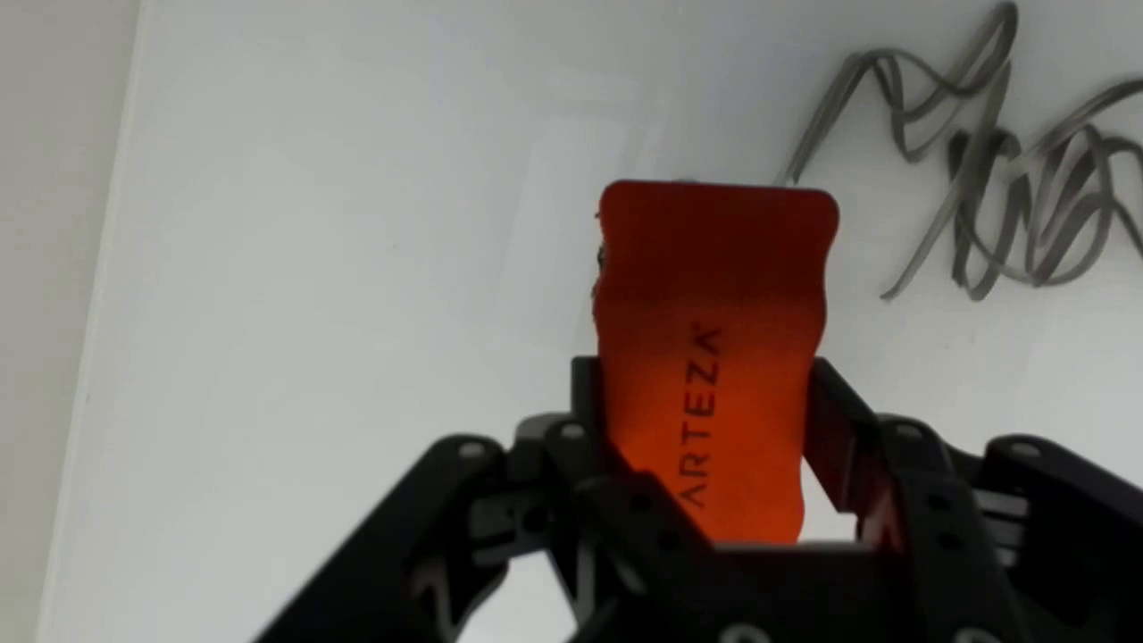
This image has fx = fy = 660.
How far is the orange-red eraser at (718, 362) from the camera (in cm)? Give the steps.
Actual span ≈ 4.9 cm
Endpoints: (598, 355), (809, 369)
Span in the image = √((809 - 598)² + (369 - 355)²) = 211 px
Distance from the camera = focal length × actual span / span in the image = 660 × 4.9 / 211 = 15.3 cm
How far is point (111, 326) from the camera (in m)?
0.307
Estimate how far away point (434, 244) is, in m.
0.261
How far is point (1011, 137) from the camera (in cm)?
20.9
